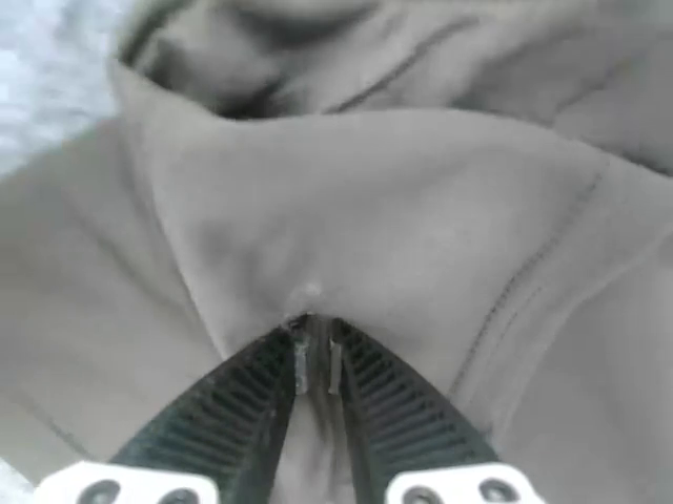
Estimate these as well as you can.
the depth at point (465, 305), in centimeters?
12.8 cm
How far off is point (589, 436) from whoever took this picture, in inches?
5.6 in
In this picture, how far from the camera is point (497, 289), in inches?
5.0 in
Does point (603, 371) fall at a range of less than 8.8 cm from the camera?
no
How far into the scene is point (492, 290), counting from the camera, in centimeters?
12.7 cm
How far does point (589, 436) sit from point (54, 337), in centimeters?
15.3 cm
